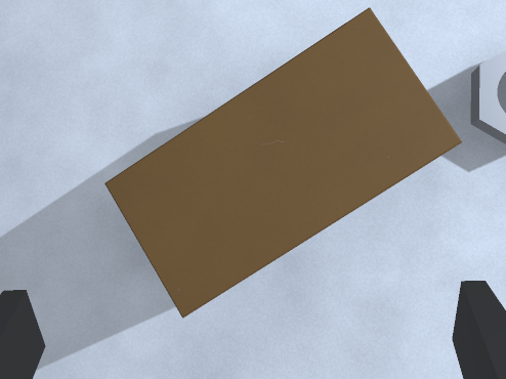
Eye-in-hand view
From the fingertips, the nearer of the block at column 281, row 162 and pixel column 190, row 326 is the block at column 281, row 162.
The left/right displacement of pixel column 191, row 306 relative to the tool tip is 0.017 meters left.
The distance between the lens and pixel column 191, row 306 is 0.162 meters.
